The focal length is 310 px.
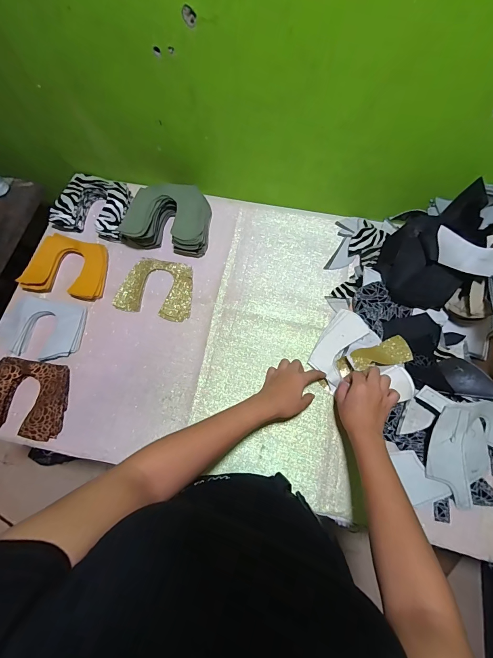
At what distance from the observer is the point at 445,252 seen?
539 mm

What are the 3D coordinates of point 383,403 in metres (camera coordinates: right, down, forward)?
(0.217, 0.119, 0.498)

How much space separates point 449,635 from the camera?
28.2cm

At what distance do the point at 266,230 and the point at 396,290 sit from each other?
0.306 meters

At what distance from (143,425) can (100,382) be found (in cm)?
12.3

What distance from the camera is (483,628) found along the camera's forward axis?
105.5 cm

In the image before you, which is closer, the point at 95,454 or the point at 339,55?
the point at 339,55

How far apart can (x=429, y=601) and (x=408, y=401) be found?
0.947ft

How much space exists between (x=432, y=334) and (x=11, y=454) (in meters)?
1.607

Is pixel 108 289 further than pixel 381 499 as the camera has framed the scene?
Yes

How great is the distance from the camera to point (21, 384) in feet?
1.978

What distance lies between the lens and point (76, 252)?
68.3cm

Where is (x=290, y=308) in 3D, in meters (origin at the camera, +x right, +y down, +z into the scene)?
(0.091, -0.042, 0.645)

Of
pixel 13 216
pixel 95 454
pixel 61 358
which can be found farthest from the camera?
pixel 13 216

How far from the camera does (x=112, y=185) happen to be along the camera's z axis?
70.6 centimetres

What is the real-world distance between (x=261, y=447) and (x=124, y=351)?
323 mm

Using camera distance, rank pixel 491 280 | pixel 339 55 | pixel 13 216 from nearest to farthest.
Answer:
pixel 339 55, pixel 491 280, pixel 13 216

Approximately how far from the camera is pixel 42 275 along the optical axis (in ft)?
2.157

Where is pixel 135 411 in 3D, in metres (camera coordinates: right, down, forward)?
(-0.206, 0.154, 0.585)

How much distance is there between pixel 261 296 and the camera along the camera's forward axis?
2.147ft

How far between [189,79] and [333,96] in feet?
0.777

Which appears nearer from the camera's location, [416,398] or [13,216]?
[416,398]

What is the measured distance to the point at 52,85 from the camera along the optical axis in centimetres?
60.2
